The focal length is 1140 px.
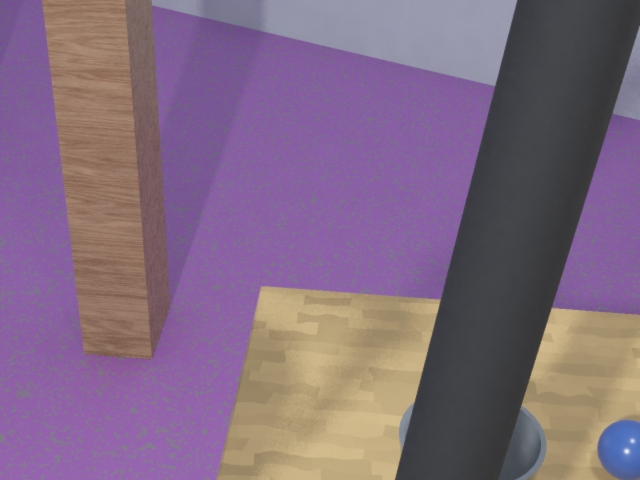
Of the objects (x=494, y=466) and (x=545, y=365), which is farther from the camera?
(x=545, y=365)

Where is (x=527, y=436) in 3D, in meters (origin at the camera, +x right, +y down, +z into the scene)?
(0.118, 0.112, 0.647)

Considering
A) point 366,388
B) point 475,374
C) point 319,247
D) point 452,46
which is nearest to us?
point 475,374

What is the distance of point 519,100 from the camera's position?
0.369 metres

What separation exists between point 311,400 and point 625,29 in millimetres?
499

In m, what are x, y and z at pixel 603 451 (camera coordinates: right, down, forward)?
(0.185, 0.138, 0.739)

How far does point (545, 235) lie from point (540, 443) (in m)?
0.271

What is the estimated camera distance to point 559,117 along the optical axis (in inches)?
14.39

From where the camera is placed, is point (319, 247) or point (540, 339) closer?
point (540, 339)

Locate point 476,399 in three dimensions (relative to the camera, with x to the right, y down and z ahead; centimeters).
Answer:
(5.8, 5.9, 41.9)

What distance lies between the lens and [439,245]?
2631 millimetres

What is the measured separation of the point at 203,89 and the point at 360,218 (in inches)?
31.31

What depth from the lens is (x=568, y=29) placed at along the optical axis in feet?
1.157

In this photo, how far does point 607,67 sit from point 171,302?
2.114 meters

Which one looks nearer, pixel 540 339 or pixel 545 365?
pixel 540 339

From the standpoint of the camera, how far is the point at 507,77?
37.3 cm

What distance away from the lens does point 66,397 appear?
2169 millimetres

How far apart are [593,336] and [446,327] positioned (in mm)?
492

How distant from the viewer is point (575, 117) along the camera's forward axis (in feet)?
1.200

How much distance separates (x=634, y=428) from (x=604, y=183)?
2.225m

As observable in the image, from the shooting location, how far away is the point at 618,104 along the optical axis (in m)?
3.181

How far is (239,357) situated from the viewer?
2.280 meters

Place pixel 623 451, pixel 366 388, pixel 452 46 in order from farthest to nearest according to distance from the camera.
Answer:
pixel 452 46 → pixel 366 388 → pixel 623 451
